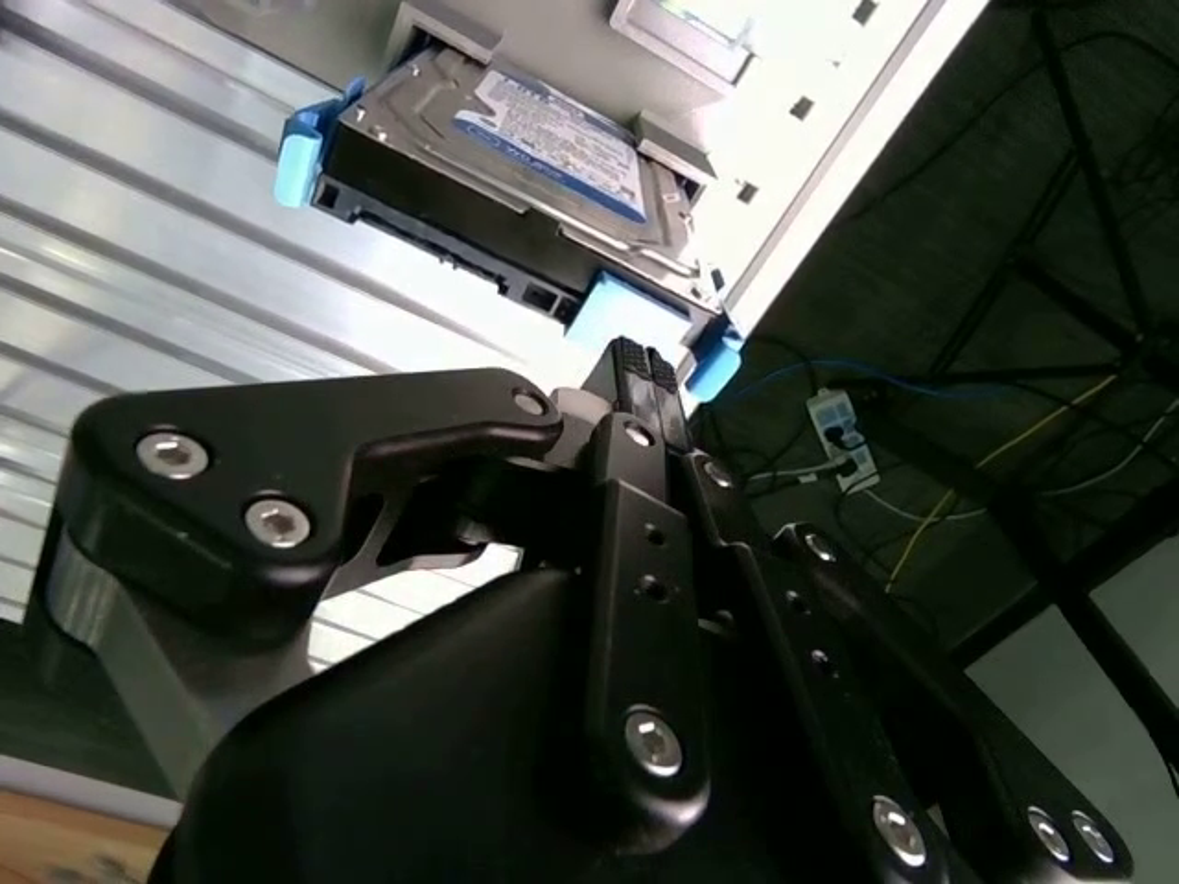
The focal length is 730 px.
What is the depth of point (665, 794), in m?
0.061
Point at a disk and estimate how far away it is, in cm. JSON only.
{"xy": [536, 155], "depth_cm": 20.4}
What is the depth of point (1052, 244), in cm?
115.9
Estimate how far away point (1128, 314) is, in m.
1.226
